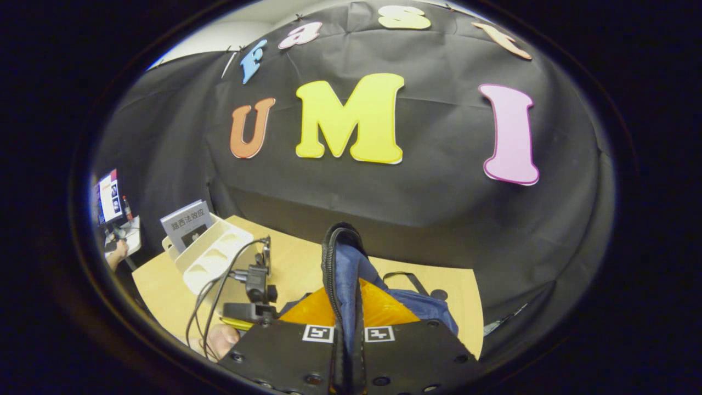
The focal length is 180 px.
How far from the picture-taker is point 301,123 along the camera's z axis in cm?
52.0

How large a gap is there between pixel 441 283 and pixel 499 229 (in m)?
0.254

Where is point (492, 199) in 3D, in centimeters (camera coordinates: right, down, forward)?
(35.6, -0.8, 33.9)

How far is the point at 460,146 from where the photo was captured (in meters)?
0.346

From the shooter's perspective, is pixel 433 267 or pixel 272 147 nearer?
pixel 433 267

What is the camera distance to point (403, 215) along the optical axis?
46.7 centimetres

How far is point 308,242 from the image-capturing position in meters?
0.651

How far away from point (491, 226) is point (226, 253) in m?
0.680

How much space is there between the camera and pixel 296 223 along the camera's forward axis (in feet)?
2.134

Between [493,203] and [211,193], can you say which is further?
[211,193]

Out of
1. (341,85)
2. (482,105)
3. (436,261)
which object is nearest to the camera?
(482,105)

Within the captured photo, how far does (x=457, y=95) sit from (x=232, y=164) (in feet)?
3.178

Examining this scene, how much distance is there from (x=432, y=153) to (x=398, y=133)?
105 mm

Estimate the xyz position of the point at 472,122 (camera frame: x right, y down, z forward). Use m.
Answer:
(0.293, -0.222, 0.310)

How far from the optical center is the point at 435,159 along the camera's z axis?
387 mm

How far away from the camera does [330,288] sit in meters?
0.104

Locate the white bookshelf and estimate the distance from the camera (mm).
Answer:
[211, 255], 290 mm

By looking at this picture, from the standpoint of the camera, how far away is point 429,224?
1.452 ft
